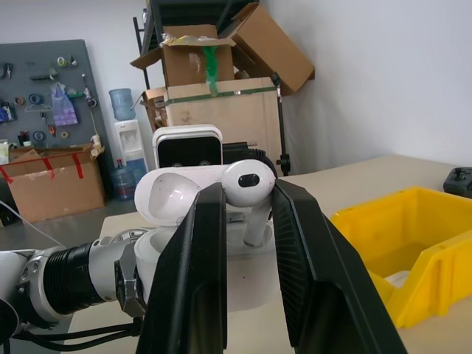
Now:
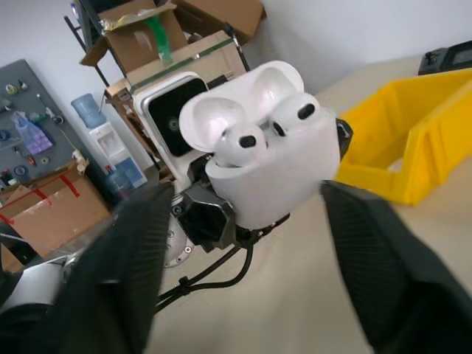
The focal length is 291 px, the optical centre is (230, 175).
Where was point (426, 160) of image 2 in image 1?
[431, 286]
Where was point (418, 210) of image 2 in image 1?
[408, 336]
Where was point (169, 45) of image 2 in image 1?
[217, 75]
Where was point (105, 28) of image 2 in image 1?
[165, 41]
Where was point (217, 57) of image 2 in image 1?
[257, 100]
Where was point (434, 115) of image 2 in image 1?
[451, 243]
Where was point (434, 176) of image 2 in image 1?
[434, 305]
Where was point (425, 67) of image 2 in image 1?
[451, 181]
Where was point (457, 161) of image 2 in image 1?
[462, 297]
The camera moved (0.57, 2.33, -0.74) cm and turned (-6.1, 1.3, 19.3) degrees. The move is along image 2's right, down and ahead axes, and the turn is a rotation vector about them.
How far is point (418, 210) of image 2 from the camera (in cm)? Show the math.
In image 1: (408, 336)
Lens distortion: small
Corrected for the turn = (408, 336) rotated by (6.1, -1.3, -19.3) degrees = (428, 235)
Shift in y = 235 - 210 = 25 px
Pixels from centre = 235 - 175 = 60 px
Depth = (focal length * move down - pixels from centre * move ahead) / shift = (291 * 2.33 - 60 * (-0.74)) / 25 = (678.03 - (-44.4)) / 25 = 722.43 / 25 = 28.9 cm
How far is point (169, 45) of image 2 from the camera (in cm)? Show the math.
In image 1: (217, 75)
Lens distortion: small
Corrected for the turn = (217, 75) rotated by (6.1, -1.3, -19.3) degrees = (171, 51)
Shift in y = 51 - 45 = 6 px, too small to triangulate
Depth: about 98.7 cm
